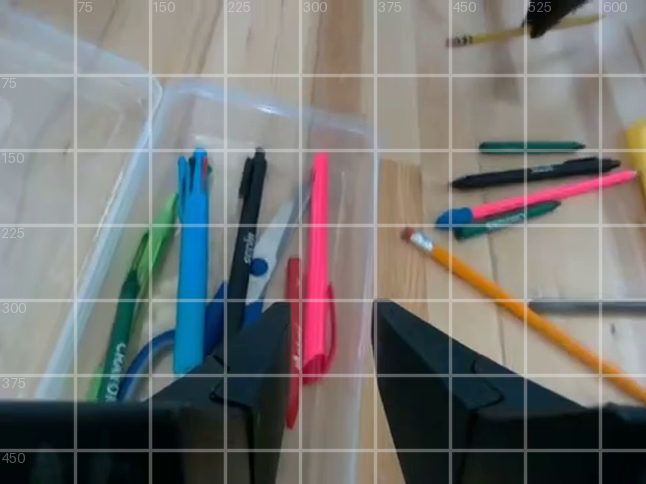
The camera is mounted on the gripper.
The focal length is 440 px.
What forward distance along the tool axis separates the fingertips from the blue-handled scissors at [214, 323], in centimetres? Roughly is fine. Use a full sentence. The blue-handled scissors at [214, 323] lie ahead of the gripper tips, along the gripper axis, by 9 centimetres.
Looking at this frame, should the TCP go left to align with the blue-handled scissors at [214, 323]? Yes
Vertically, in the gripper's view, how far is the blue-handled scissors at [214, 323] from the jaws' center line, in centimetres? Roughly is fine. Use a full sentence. On the wrist cam picture, the blue-handled scissors at [214, 323] are away from where the fingers aim, vertically, by 5 centimetres down.
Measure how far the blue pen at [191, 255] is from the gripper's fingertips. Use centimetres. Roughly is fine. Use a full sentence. Measured at the fingertips, my distance to the blue pen at [191, 255] is 13 centimetres.
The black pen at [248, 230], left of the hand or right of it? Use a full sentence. From the hand's current position, the black pen at [248, 230] is to the left.
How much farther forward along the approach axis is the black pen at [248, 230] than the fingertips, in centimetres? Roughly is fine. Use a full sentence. Measured along the approach axis, the fingertips are short of the black pen at [248, 230] by 13 centimetres.
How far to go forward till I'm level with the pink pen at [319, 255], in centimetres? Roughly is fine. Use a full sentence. For the fingertips to be even with the pink pen at [319, 255], the arm must advance 13 centimetres.
